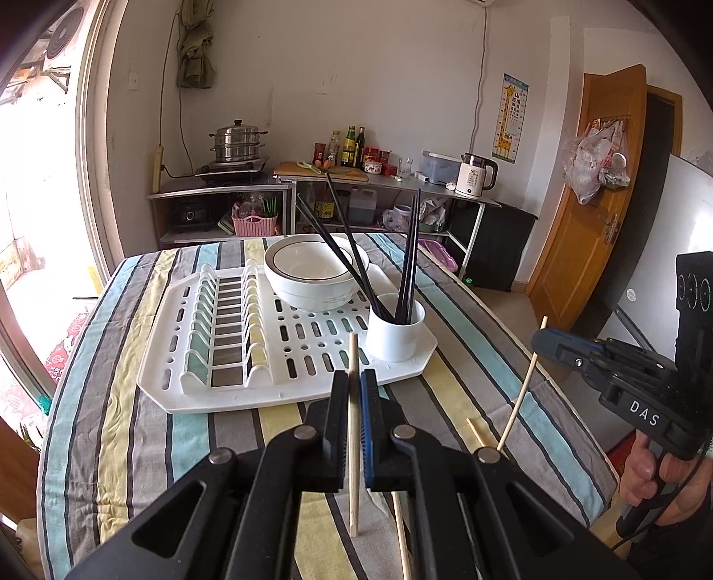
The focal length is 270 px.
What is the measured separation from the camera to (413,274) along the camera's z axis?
1.134 ft

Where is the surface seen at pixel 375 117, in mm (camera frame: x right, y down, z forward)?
(139, -1118, 1336)

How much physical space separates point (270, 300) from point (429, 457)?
1.260 ft

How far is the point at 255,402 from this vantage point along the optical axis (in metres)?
0.261

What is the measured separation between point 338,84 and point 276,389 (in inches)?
64.44

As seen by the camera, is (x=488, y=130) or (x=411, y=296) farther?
(x=488, y=130)

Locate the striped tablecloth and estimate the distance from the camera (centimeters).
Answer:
[133, 437], 20.1 centimeters

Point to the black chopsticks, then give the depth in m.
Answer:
[408, 254], 0.348 m

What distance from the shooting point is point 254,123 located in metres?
1.257

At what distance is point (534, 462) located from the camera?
0.773ft

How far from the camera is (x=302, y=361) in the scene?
327 millimetres

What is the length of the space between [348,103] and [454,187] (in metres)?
0.784

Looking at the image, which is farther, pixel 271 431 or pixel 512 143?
pixel 512 143

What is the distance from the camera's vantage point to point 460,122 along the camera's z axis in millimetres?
1377

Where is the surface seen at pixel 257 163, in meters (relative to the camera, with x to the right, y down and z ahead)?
(-0.447, -0.674, 1.112)

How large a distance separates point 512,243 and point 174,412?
2119 millimetres

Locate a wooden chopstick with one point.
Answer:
[354, 428]

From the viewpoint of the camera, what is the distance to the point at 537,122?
52.89 inches

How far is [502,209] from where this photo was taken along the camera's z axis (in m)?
1.590

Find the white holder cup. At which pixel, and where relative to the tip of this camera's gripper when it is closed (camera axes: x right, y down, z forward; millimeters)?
(395, 333), offset (49, -5, 179)

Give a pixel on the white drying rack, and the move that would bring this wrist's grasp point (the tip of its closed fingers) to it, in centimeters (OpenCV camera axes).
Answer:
(232, 348), offset (-15.3, 1.9, 19.5)

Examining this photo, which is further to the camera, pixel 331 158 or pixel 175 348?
pixel 331 158
